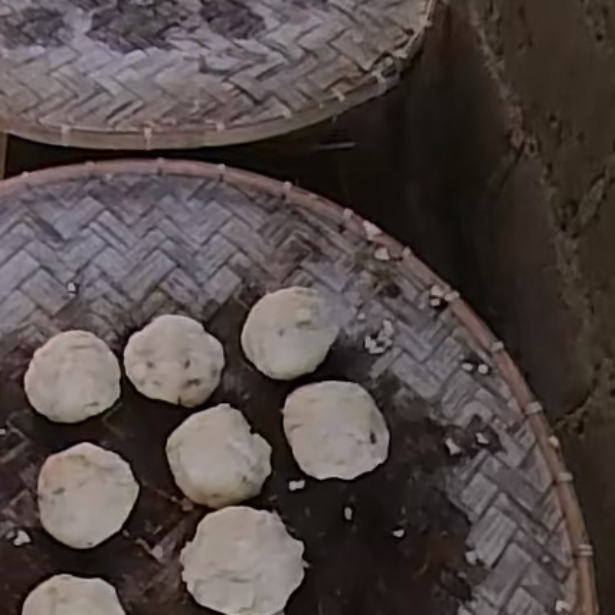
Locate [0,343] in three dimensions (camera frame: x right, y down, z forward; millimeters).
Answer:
(-274, 33, 722)

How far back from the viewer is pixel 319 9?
39.36 inches

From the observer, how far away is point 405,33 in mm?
1002

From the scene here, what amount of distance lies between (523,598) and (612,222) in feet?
1.192

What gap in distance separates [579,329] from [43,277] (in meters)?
0.542

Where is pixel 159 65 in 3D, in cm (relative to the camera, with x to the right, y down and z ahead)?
(-16.0, -25.5, 89.9)

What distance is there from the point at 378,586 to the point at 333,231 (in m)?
0.333

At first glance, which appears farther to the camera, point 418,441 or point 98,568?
point 418,441

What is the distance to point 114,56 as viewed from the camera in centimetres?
89.2

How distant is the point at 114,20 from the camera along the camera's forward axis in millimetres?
925

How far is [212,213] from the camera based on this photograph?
0.819m

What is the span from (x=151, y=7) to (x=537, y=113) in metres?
0.441

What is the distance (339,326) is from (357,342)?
0.077ft

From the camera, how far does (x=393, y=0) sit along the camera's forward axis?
1046 millimetres

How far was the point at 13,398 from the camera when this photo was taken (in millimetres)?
701

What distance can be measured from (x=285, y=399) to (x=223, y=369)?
62 mm

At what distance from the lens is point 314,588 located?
655 millimetres

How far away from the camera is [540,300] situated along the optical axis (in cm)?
97.6

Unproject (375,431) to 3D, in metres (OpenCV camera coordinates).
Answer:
(0.054, 0.103, 0.693)
